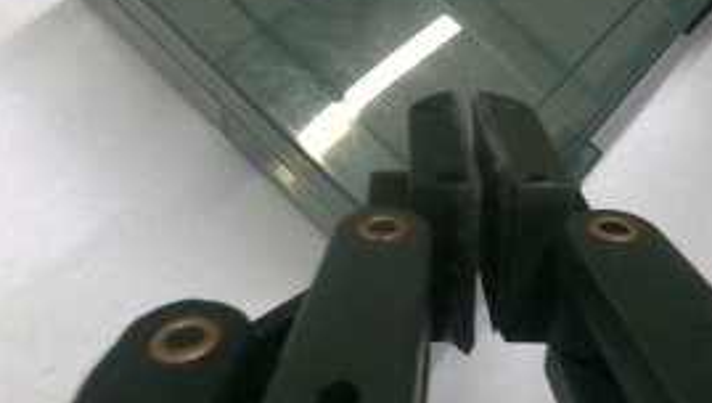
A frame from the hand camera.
Question: Estimate the camera's range to the spot at pixel [448, 348].
Answer: 14.9 cm

Question: From the camera's point of view, which is nearer: the spot at pixel [96, 308] or the spot at pixel [374, 290]?
Answer: the spot at pixel [374, 290]

Question: From this vantage point, how far off is the spot at pixel [250, 17]?
Answer: 12.6 cm

Question: the depth at the spot at pixel [573, 364]?
Answer: 7.9 cm

Question: What's the camera's distance to the spot at pixel [70, 202]?
Answer: 15.0 cm

Question: How far away from the viewer does the spot at pixel [644, 247] sit?
Answer: 7.1 cm

Question: Please determine how far apart the spot at pixel [448, 348] and the spot at pixel [644, 247] are.
Answer: 8.5 cm

